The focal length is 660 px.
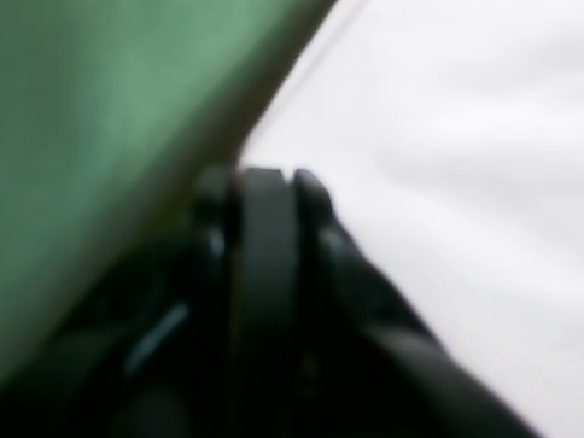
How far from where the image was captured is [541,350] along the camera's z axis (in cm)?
26.6

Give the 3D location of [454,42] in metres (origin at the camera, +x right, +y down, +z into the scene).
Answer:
(0.065, -0.071, 0.275)

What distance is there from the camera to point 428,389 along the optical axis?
0.238ft

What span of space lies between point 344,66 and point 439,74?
43 mm

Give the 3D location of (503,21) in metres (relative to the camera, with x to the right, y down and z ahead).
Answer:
(0.089, -0.083, 0.288)

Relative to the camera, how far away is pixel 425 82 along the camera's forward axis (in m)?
0.27

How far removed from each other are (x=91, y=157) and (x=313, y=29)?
0.319 ft

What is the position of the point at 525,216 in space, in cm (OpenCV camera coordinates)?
(9.4, -0.1, 27.4)

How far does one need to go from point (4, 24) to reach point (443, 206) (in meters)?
0.17

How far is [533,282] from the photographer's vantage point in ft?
0.89

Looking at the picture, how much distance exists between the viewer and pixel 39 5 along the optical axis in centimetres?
21.1

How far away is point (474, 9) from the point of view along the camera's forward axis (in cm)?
28.2

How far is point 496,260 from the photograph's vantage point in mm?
265

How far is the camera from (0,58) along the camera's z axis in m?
0.20

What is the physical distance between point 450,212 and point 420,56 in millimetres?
64

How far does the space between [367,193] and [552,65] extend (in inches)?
4.39

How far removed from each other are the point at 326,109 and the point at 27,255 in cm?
11.8

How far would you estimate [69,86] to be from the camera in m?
0.21
